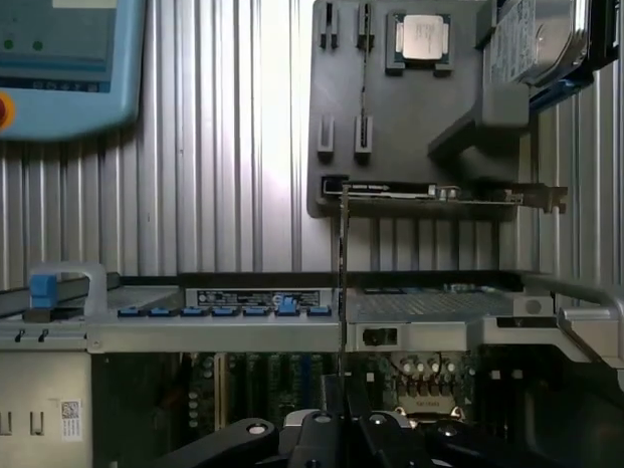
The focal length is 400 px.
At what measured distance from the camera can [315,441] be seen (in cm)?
8.8

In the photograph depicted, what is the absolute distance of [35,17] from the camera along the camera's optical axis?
1.227ft

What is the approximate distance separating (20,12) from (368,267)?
0.416 meters

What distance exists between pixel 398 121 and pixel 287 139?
0.111 metres

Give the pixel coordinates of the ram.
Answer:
(342,285)

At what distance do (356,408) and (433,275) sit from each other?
296 millimetres

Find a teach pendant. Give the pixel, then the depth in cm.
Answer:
(50,52), 37.2 cm

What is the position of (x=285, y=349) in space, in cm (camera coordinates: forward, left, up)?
(22.9, 1.5, -6.8)

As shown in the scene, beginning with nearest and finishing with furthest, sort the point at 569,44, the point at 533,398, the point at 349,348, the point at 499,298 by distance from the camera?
the point at 349,348 < the point at 569,44 < the point at 499,298 < the point at 533,398

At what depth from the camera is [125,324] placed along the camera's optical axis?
0.233m

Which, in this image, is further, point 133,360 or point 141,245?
point 141,245

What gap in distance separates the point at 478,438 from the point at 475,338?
0.159m

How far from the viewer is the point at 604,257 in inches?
15.60

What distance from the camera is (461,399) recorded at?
378 mm

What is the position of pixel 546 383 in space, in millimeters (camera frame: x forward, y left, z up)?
(345, -206, -132)

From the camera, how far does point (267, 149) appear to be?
1.321 feet

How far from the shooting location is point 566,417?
0.351 metres

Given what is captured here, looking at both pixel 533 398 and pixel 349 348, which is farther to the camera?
pixel 533 398

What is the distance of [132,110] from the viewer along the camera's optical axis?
0.371 metres
